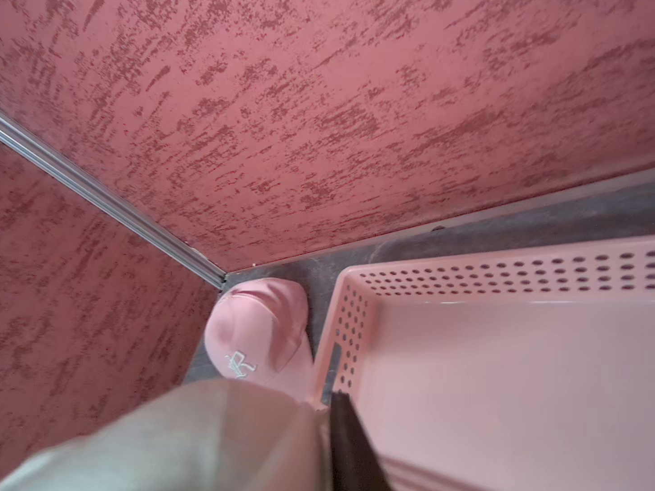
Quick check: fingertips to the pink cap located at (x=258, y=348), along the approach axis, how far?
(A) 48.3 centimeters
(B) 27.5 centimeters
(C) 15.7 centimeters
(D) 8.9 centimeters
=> (B) 27.5 centimeters
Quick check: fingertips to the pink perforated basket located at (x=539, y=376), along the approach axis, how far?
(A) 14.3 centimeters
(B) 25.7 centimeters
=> (A) 14.3 centimeters
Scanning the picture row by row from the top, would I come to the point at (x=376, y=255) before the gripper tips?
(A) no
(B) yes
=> (B) yes
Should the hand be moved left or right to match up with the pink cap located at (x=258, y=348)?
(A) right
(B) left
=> (B) left
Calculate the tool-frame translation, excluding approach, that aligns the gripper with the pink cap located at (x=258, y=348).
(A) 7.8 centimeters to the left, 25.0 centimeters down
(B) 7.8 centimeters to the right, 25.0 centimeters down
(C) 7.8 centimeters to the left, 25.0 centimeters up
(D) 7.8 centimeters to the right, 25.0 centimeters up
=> (A) 7.8 centimeters to the left, 25.0 centimeters down
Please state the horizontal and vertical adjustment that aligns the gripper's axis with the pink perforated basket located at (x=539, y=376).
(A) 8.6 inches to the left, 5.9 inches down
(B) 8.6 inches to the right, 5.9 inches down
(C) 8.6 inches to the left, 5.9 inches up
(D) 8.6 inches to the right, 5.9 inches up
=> (B) 8.6 inches to the right, 5.9 inches down
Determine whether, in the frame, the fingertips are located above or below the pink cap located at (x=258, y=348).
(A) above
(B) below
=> (B) below
